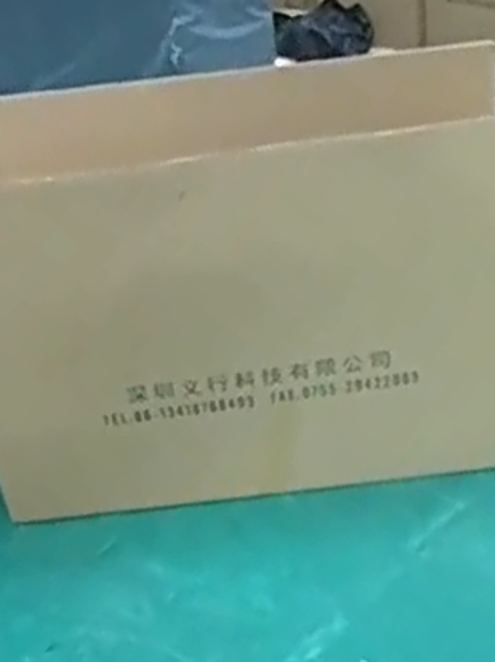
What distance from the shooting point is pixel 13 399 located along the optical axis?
1.43 meters

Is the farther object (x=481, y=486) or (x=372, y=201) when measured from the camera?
(x=481, y=486)

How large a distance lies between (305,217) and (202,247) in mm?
136

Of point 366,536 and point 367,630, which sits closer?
point 367,630

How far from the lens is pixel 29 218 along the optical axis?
4.250 ft

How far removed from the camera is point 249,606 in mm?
1353

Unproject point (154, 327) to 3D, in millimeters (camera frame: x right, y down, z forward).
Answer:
(-122, -4, 1375)

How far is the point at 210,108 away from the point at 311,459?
0.53 metres

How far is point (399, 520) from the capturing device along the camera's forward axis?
4.739 feet

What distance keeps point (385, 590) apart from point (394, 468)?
205mm

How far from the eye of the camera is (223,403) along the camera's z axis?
1.43 meters

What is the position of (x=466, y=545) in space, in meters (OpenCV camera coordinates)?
(0.295, 0.289, 1.385)

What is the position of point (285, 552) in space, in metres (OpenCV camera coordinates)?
(0.054, 0.306, 1.436)

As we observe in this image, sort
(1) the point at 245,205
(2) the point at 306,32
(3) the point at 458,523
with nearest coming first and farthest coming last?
(1) the point at 245,205
(3) the point at 458,523
(2) the point at 306,32

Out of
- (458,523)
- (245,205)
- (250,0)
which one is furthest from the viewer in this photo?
(250,0)

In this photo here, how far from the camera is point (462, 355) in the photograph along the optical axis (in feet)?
4.59

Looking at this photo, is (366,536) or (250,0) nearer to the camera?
(366,536)

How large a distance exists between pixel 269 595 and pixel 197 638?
0.11 meters

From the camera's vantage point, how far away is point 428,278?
1.34 meters

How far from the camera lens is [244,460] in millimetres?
1474

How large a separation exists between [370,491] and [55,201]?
0.61 metres

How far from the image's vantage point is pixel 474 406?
1.44 metres

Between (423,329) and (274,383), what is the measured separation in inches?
8.46
